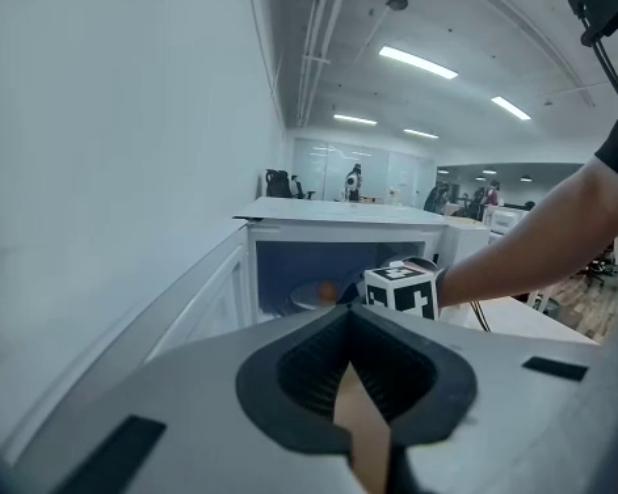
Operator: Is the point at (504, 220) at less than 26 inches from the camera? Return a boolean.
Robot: False
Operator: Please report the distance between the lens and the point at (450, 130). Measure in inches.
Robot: About 164.6 inches.
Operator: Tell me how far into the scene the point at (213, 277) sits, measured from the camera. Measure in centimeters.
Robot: About 16.0 centimeters.
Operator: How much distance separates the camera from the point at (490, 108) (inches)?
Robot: About 113.4 inches.
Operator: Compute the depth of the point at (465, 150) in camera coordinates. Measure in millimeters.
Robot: About 4235 millimeters.
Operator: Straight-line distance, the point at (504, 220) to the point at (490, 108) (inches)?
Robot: About 180.7 inches.
